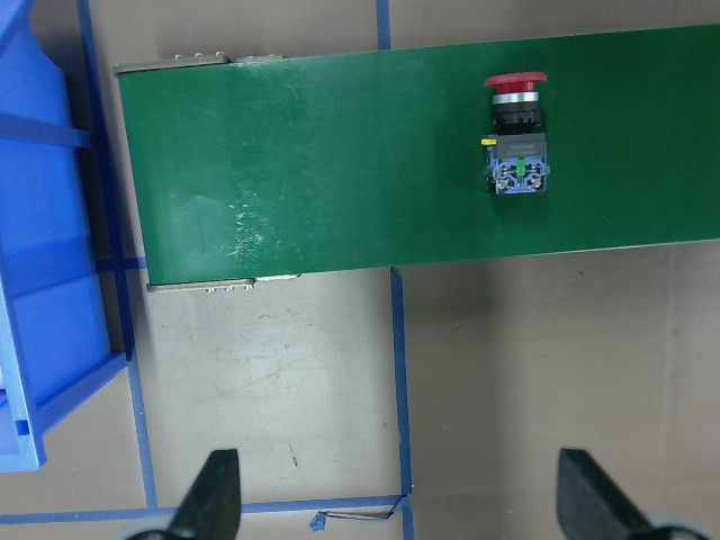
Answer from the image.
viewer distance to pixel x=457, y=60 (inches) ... 14
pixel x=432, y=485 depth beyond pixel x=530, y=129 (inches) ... 5
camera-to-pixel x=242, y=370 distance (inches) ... 18
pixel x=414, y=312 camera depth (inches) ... 18
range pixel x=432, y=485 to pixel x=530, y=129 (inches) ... 13
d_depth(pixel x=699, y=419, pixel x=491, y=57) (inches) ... 4
